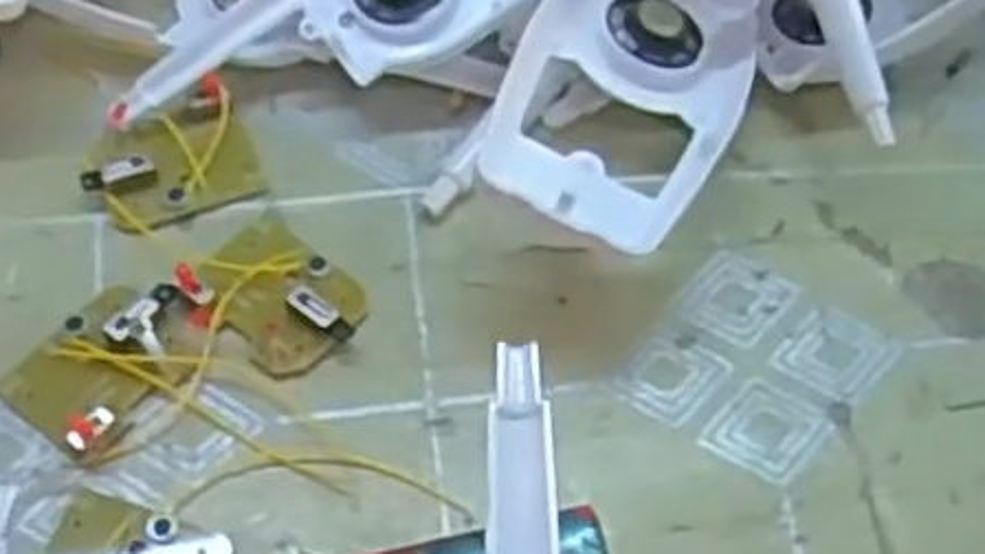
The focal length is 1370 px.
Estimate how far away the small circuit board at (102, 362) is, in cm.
34.3
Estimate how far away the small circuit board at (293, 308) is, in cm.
35.5
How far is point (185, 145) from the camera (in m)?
0.367
